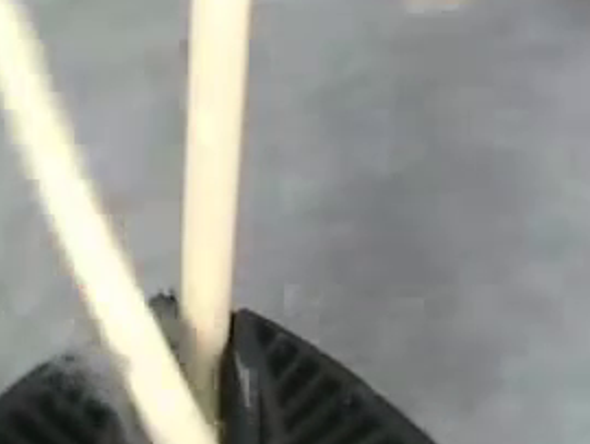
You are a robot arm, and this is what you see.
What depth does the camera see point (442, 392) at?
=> 0.324 m
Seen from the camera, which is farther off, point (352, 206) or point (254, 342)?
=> point (352, 206)
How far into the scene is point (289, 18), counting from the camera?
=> 0.249 m
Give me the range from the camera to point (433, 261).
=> 0.300 m
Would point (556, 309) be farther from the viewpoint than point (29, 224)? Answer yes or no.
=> yes
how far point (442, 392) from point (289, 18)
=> 0.140 m
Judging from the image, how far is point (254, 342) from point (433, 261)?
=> 0.181 m
